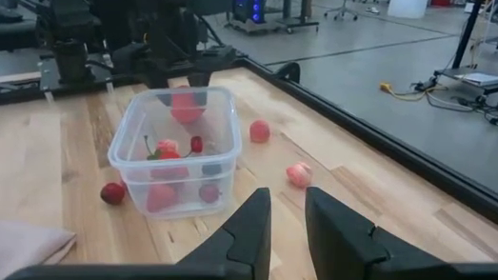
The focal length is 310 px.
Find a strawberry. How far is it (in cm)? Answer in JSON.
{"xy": [163, 196], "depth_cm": 29.9}
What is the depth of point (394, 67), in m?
3.498
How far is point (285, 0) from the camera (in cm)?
474.9
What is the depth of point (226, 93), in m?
0.407
